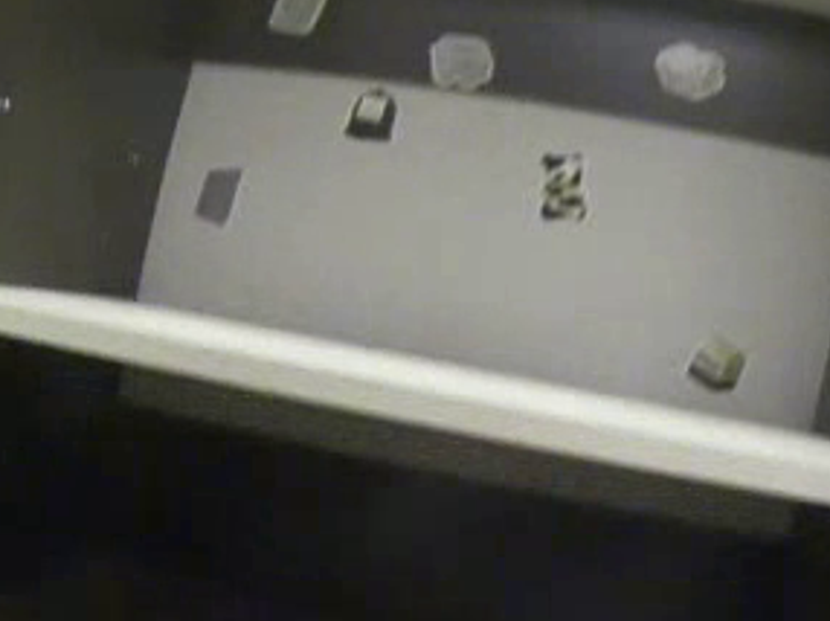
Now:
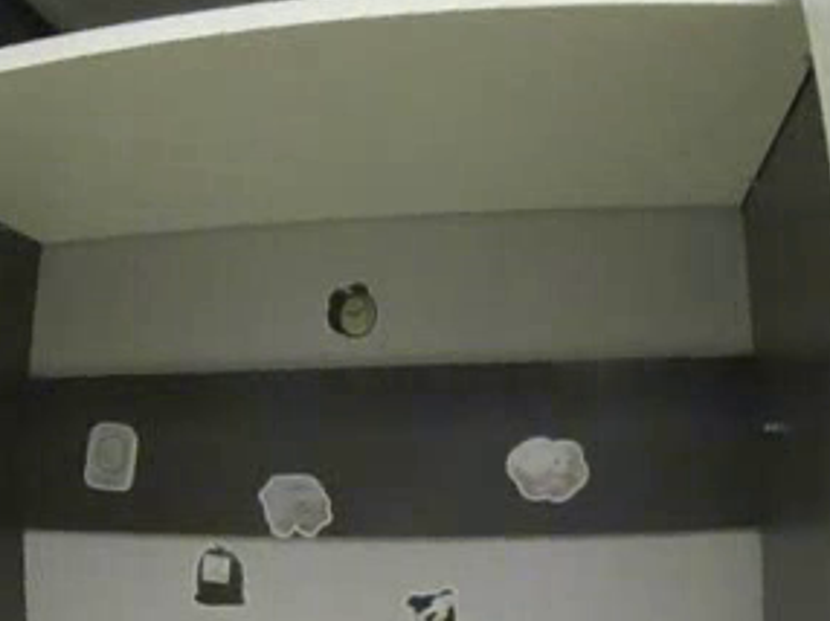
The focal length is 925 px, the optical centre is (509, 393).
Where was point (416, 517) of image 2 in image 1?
[565, 91]
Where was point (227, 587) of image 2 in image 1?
[377, 125]
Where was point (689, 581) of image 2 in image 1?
[791, 197]
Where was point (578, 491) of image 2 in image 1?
[712, 95]
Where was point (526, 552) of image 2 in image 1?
[655, 138]
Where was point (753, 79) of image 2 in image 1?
out of view
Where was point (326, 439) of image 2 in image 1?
[499, 17]
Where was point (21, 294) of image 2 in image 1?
out of view
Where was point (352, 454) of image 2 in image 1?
[520, 32]
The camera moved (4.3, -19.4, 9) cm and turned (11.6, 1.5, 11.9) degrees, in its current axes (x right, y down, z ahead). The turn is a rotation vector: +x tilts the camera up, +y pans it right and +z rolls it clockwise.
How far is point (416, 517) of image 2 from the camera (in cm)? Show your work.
Match in image 1: (565, 91)
Lens distortion: too large to triangulate
Depth by eye ~ 56.2 cm
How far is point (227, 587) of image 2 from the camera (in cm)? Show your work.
Match in image 1: (377, 125)
Lens distortion: too large to triangulate
Depth by eye ~ 56.1 cm
